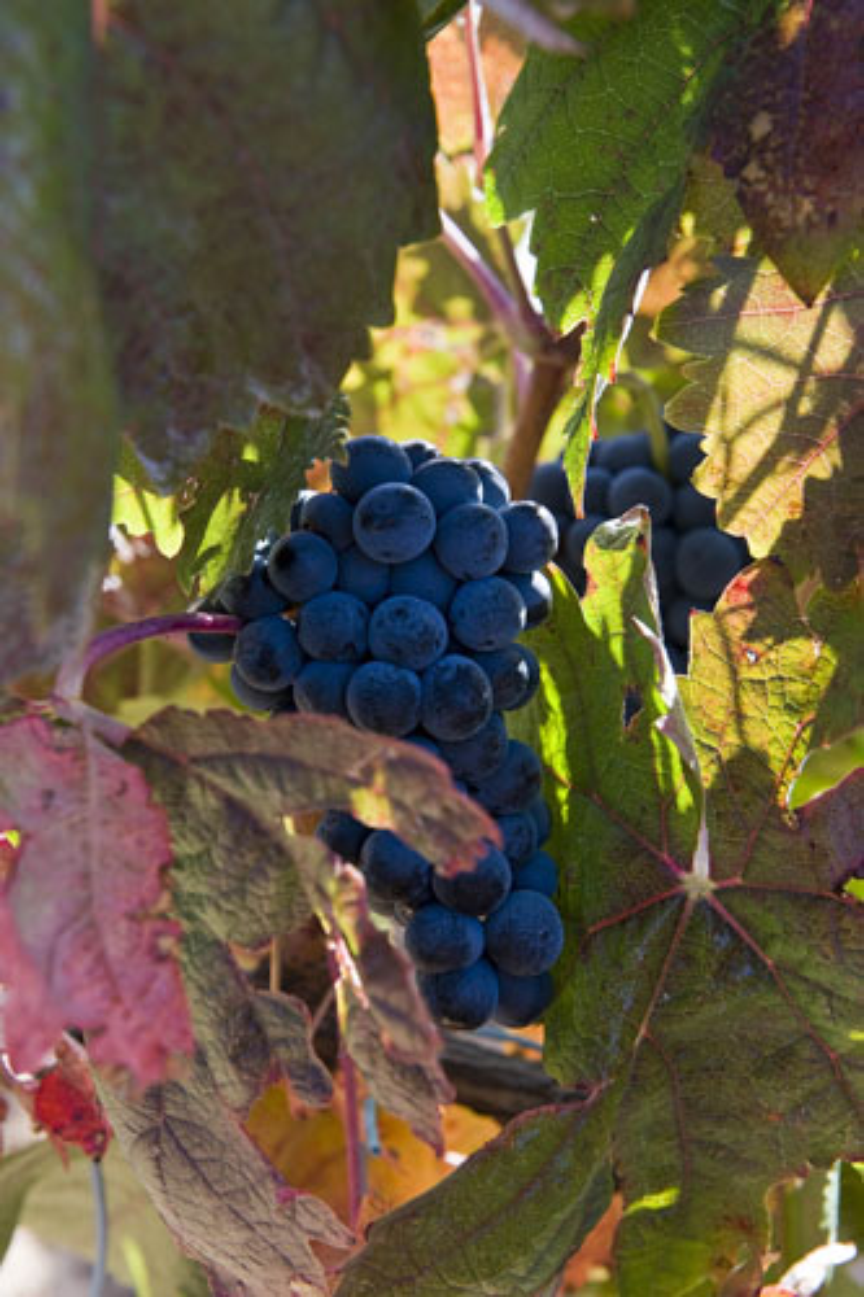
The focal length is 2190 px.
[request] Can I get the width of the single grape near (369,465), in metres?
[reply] 0.014 m.
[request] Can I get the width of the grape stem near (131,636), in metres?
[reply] 0.003 m.
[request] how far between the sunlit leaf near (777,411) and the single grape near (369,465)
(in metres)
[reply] 0.082 m.
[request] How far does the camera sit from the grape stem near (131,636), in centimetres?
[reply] 38.3 cm.
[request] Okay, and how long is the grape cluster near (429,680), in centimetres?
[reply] 10.4 cm.
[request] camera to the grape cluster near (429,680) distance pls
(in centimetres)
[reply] 37.5 cm.
